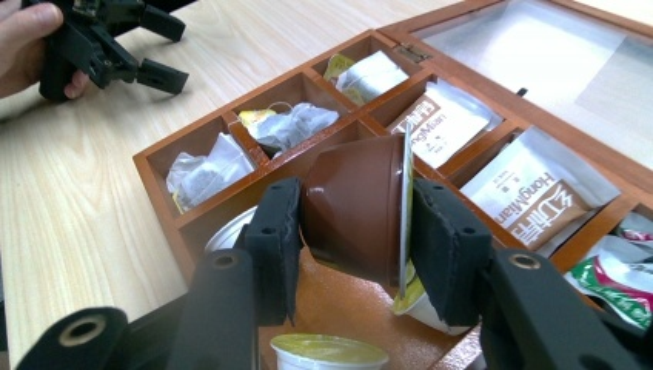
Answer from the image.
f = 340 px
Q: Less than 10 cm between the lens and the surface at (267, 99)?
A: No
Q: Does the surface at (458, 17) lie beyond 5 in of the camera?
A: Yes
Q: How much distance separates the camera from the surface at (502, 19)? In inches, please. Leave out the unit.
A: 12.4
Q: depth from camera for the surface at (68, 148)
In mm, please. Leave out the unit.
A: 301
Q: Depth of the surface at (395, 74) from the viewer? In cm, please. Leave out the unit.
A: 23.2
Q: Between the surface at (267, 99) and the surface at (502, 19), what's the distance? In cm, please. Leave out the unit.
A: 24.5
